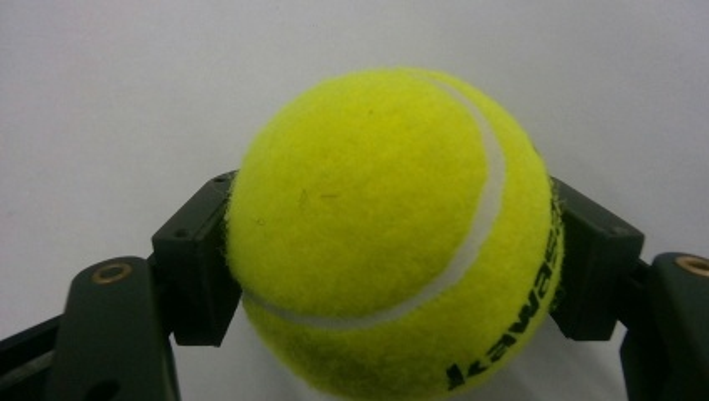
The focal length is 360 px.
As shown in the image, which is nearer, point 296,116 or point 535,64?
point 296,116

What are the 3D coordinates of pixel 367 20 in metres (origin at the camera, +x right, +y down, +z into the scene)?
(0.005, -0.066, 0.133)

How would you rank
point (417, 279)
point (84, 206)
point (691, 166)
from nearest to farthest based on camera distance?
point (417, 279) → point (691, 166) → point (84, 206)

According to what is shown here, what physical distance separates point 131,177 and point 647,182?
0.170m

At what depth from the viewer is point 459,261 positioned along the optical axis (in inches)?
2.37

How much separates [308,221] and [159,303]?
0.101ft

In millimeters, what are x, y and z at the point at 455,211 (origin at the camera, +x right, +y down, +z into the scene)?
(17, 2, 61)

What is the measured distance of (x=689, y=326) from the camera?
0.176 feet

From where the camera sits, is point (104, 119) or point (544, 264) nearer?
point (544, 264)

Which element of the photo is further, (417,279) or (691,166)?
(691,166)

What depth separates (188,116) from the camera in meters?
0.136

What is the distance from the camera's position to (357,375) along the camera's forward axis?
2.52 inches

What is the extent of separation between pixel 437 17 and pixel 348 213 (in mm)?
99

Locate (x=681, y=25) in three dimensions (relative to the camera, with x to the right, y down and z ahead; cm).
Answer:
(10.3, -5.5, 11.4)

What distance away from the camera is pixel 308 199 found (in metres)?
0.065

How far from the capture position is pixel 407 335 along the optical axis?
0.200 feet

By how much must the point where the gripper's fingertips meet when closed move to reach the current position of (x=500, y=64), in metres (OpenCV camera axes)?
(0.040, -0.052, 0.008)

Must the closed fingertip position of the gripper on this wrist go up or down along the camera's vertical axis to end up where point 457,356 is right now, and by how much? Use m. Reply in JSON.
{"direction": "down", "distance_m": 0.020}

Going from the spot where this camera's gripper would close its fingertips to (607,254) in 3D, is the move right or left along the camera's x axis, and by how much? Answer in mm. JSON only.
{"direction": "right", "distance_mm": 41}

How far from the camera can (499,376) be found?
0.099 m

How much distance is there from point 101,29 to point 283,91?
0.092 meters

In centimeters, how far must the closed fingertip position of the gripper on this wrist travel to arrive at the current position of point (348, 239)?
5.1

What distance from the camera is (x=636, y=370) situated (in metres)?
0.067

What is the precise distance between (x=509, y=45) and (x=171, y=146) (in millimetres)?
125

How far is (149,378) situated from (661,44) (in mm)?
158

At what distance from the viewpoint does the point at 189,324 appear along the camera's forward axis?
0.253ft

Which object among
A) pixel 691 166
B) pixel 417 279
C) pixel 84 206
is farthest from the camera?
pixel 84 206
